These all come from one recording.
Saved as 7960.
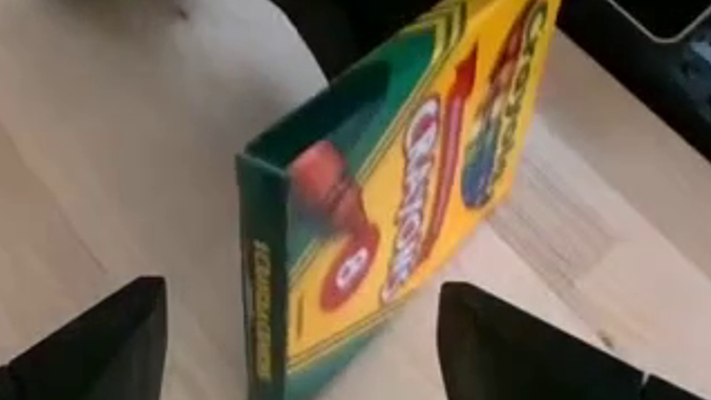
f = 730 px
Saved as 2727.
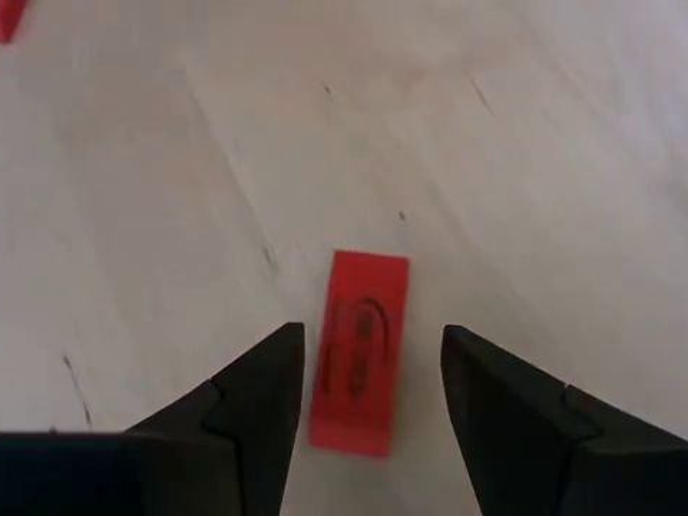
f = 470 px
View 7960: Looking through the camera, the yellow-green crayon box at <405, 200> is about 5.8 inches away.
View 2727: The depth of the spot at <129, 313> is 5.2 inches.
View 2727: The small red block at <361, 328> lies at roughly 4.7 inches from the camera.
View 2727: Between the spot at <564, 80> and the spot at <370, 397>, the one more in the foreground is the spot at <370, 397>.
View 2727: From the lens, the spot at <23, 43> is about 6.5 inches away.
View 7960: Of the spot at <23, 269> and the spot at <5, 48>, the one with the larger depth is the spot at <5, 48>.
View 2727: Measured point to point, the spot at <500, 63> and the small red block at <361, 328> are 3.5 inches apart.
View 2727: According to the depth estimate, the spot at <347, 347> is 4.6 inches from the camera.
